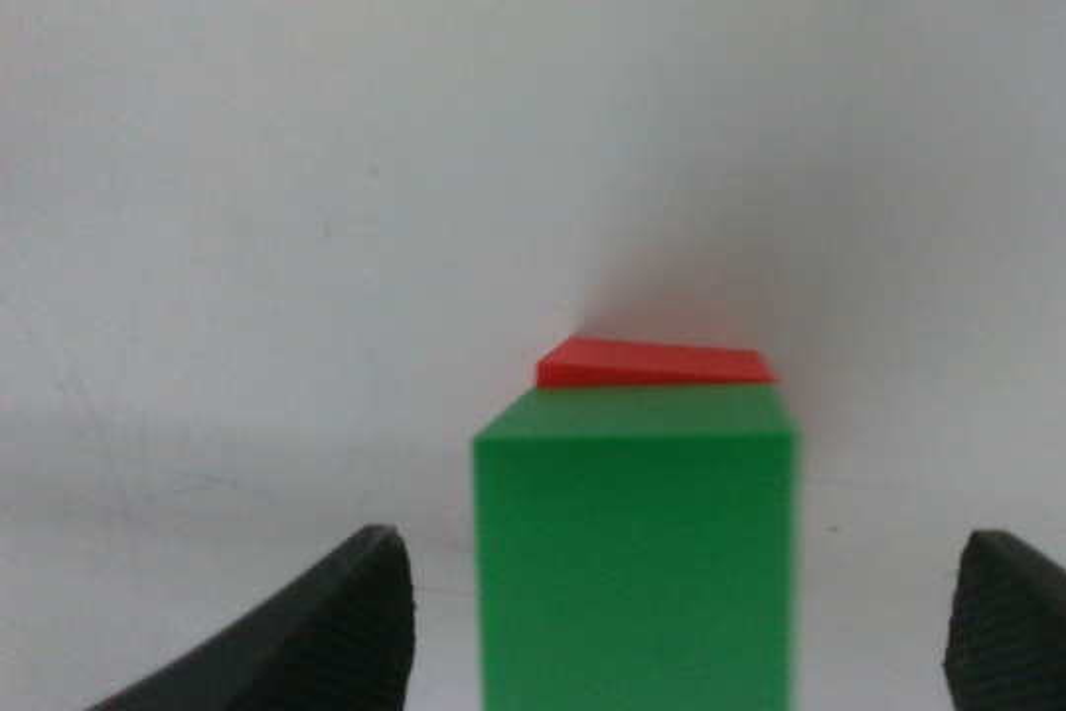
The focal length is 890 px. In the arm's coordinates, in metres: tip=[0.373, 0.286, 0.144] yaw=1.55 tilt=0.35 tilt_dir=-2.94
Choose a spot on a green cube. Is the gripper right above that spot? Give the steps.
Green cube: at (634, 476)
Going straight down, the gripper lands at: (677, 571)
Error right in the image ≈ -0.006 m
Error up in the image ≈ 0.015 m
Image right, in the arm's axes = (cos(yaw), sin(yaw)) = (cos(1.55), sin(1.55)) = (0.021, 1.000)
Image up, in the arm's axes = (-sin(yaw), cos(yaw)) = (-1.000, 0.021)
Move = error right * image right + error up * image up = -0.006 * (0.021, 1.000) + 0.015 * (-1.000, 0.021) = (-0.015, -0.006) m
Target = tip + move = (0.373, 0.286) + (-0.015, -0.006) = (0.358, 0.280) m
Distance to move = sqrt((-0.015)^2 + (-0.006)^2) = 0.016 m
Lined up (within 0.02 m)? 0.016 < 0.02, so yes
